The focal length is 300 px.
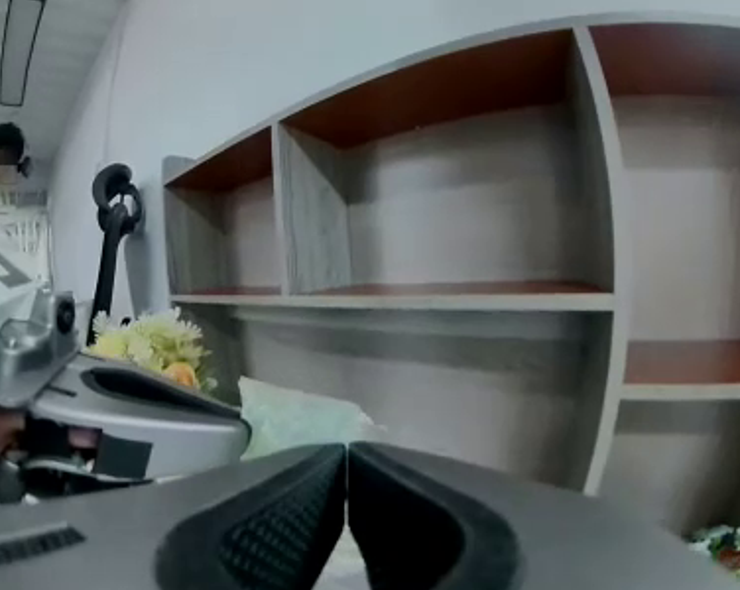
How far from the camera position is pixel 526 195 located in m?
0.311

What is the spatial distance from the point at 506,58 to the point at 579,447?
0.366 metres

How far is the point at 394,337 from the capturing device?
408 mm

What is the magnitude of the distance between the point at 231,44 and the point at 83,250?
1.629 m

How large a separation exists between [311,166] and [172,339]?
261 mm

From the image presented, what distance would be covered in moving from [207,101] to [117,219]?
0.361 metres

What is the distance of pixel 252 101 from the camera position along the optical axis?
19.59 inches

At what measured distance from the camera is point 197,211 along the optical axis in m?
0.511

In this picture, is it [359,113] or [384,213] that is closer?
[359,113]

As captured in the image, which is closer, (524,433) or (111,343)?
(111,343)

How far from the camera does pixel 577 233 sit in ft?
0.952

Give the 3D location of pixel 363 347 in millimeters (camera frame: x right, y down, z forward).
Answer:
(-10, 77, 436)

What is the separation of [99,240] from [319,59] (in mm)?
1396

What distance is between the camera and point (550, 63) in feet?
0.688

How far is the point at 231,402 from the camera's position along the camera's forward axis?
1.928 ft

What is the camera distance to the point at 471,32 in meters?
0.303

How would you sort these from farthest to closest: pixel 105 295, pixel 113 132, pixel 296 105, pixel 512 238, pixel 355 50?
pixel 113 132 → pixel 105 295 → pixel 355 50 → pixel 512 238 → pixel 296 105

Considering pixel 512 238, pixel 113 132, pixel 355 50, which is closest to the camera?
pixel 512 238

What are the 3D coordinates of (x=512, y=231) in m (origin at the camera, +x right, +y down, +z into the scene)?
(0.164, -0.072, 0.324)

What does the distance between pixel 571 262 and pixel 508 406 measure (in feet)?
0.603

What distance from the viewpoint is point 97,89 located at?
1.162 meters

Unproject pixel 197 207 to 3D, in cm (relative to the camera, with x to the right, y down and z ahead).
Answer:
(-33.1, -17.2, 50.9)

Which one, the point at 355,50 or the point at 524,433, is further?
the point at 355,50
